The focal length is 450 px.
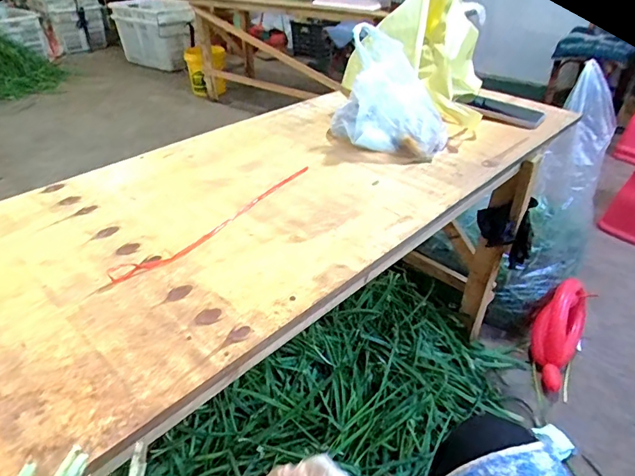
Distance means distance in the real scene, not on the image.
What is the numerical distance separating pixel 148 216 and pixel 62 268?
0.399 feet

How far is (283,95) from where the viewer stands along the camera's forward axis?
8.652 ft

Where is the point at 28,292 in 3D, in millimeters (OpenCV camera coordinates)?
(-303, 57, 471)

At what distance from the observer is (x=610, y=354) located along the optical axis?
1185 millimetres

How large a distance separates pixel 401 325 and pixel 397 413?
22.5cm

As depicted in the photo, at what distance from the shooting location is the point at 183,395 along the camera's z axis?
367mm

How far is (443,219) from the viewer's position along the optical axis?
58.9 centimetres

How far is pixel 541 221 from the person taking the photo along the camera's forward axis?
3.716ft

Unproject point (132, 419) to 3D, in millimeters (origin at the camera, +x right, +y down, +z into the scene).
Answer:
(-143, 140, 347)

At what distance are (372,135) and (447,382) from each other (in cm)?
61.9

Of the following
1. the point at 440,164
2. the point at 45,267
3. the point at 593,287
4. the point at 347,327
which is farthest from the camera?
the point at 593,287

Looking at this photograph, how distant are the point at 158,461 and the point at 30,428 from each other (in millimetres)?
527

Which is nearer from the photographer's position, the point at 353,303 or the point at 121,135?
the point at 353,303

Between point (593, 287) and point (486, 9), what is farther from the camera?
point (486, 9)

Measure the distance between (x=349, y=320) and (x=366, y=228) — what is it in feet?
1.71

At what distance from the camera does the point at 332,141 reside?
2.579 ft

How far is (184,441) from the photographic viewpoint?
828mm

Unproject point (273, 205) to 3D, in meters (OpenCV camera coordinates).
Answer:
(-0.060, -0.044, 0.605)

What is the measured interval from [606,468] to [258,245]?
923mm

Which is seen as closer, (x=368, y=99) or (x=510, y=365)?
(x=368, y=99)

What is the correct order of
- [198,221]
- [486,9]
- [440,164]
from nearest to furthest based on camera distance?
[198,221]
[440,164]
[486,9]

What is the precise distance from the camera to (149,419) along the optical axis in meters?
0.35

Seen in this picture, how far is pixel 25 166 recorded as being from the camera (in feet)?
6.49
